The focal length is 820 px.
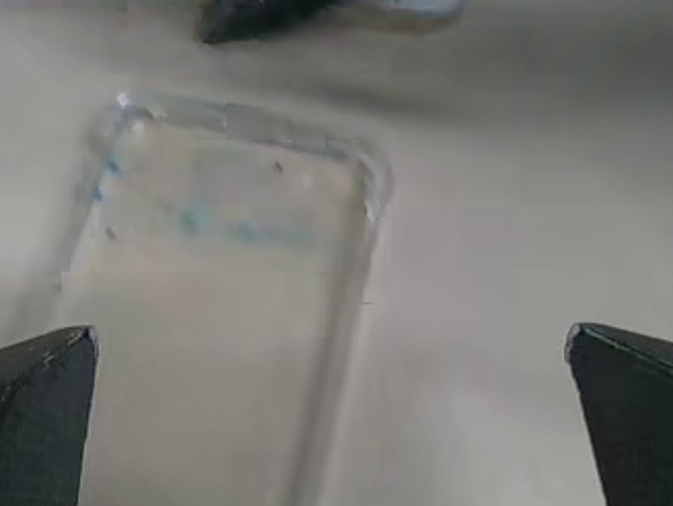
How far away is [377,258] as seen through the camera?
164mm

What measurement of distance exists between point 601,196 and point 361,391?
0.219ft

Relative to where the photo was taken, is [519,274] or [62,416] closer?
[62,416]

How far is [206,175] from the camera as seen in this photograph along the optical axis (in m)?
0.169

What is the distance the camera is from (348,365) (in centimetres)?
15.3

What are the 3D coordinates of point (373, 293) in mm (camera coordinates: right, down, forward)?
(7, 8, 160)

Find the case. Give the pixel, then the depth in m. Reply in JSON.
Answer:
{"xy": [221, 408], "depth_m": 0.147}

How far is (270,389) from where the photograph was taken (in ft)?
0.490

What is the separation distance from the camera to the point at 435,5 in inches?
7.59

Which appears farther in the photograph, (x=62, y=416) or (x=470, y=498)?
(x=470, y=498)

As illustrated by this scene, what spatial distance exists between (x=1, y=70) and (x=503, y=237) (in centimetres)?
11.3

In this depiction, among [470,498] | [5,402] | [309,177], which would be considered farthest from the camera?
[309,177]

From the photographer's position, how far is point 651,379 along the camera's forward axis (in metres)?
0.085

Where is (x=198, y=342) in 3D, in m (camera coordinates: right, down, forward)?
(-0.026, 0.017, 0.152)

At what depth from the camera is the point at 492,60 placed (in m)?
0.188

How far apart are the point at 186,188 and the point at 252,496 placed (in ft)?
0.211

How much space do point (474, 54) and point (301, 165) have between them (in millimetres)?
49

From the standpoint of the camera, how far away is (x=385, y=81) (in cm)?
18.3
